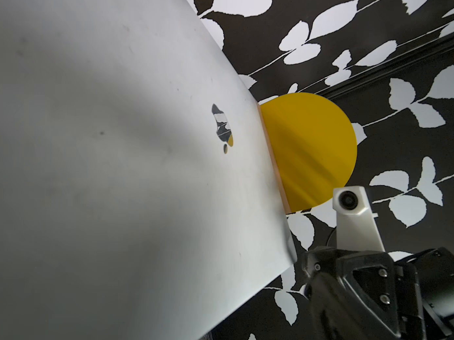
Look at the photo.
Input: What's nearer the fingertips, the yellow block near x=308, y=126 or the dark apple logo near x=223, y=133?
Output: That would be the dark apple logo.
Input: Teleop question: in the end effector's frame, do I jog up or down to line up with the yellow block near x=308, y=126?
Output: The gripper should go down.
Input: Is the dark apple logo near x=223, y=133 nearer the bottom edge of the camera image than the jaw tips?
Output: No.
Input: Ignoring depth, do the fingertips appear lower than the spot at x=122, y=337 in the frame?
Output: No.
